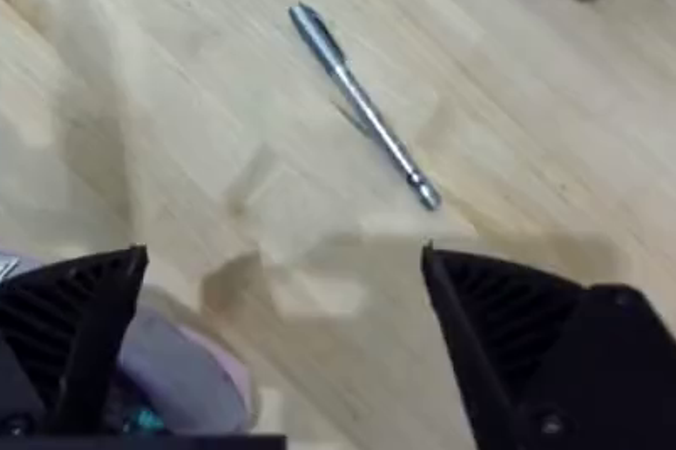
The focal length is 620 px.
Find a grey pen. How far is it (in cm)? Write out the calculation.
Pixel: (364, 105)
Opposite edges: (294, 5), (430, 210)
Apparent size = √((430 - 294)² + (210 - 5)²) = 246 px
Real size ≈ 14.4 cm
Depth = focal length × real size / apparent size = 620 × 14.4 / 246 = 36.3 cm
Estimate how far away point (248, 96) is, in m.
0.370
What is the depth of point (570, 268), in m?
0.347
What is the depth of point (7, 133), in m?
0.381
